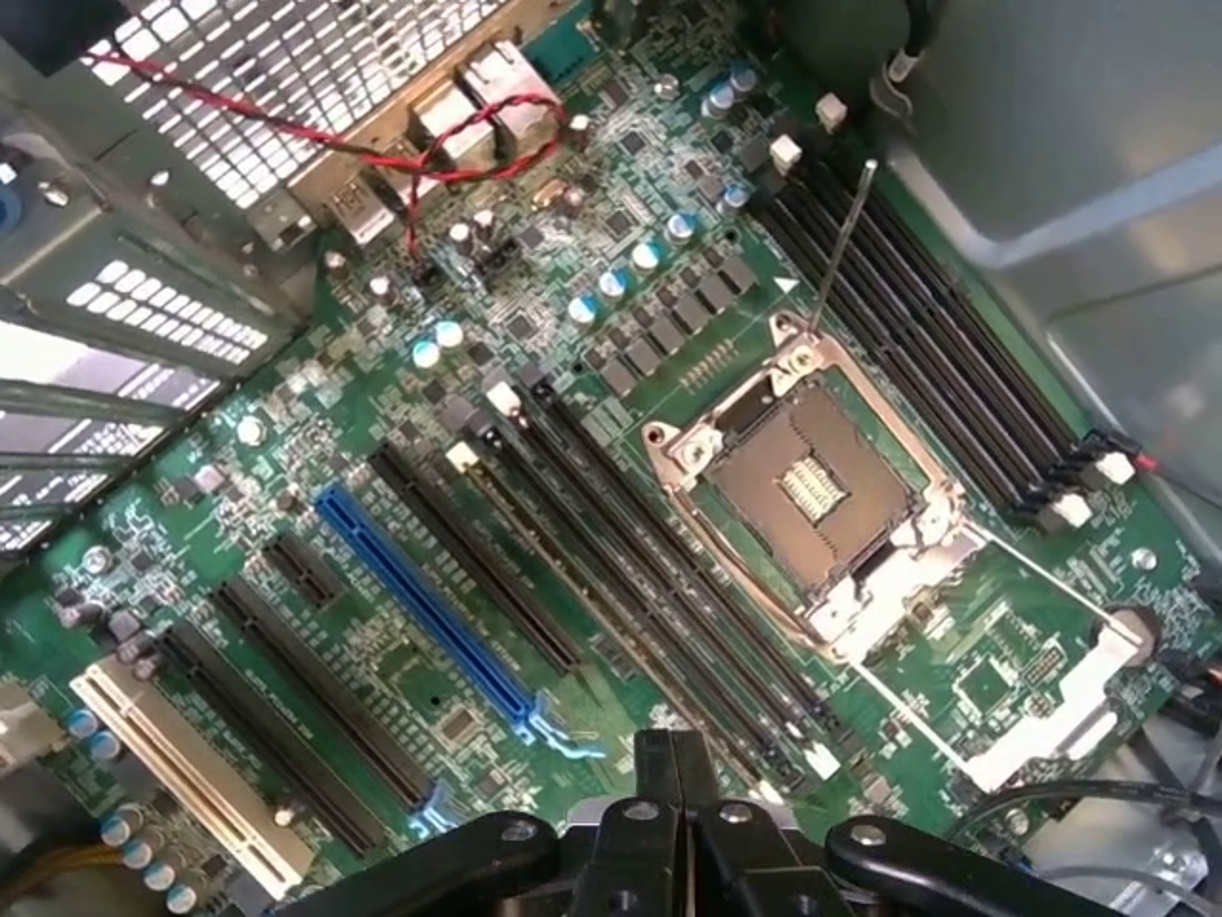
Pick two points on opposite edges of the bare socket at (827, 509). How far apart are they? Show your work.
Actual size ≈ 8.7 cm
Edges: (730, 392), (903, 600)
Size in the image = √((903 − 730)² + (600 − 392)²) = 271 px
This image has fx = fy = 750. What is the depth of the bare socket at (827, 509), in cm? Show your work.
Depth = focal length × actual size / size in the image = 750 × 8.7 / 271 = 24.1 cm
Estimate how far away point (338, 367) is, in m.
0.232
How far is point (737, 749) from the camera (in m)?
0.241
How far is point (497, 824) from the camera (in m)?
0.101
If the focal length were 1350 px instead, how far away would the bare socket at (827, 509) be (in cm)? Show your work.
Depth = focal length × actual size / size in the image = 1350 × 8.7 / 271 = 43.3 cm
